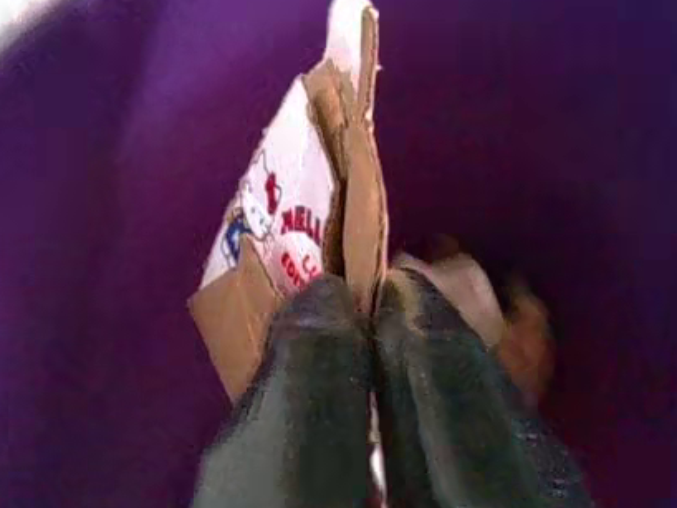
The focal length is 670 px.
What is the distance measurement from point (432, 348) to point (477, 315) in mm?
263

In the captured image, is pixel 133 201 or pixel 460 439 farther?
pixel 133 201

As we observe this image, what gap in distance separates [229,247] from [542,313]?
0.205 m

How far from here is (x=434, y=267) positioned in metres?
0.346

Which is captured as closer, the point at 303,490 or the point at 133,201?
the point at 303,490

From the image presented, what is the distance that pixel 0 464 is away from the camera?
0.661 ft

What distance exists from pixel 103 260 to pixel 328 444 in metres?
0.205

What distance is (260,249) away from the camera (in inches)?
6.40

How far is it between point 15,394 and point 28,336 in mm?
19

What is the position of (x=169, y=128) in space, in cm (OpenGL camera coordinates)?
(-6.2, 4.6, -24.3)

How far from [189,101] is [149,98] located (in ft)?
0.052

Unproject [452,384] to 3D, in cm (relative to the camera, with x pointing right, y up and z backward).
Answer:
(1.1, -1.3, -6.9)

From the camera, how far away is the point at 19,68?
186mm

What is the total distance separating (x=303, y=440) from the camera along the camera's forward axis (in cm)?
6.2

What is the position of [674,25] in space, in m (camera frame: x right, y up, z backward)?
(0.098, 0.067, -0.202)

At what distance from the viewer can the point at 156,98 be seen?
0.760 ft

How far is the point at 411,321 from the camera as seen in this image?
0.079m

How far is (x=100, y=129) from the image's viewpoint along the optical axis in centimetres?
22.2

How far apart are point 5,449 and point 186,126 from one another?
12.6 cm

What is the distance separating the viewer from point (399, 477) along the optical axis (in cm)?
6.7
